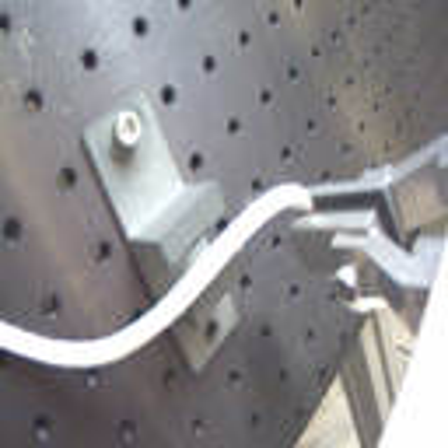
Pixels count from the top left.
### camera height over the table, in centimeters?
13.3 centimeters

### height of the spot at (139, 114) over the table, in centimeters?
0.0 centimeters

